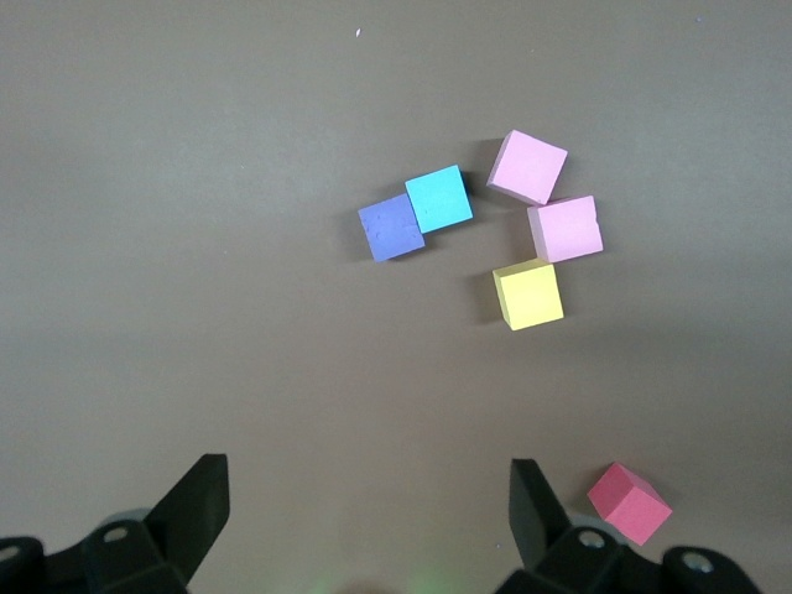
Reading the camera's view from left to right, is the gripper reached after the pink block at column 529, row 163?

No.

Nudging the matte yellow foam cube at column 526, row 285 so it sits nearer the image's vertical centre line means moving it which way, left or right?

Left.

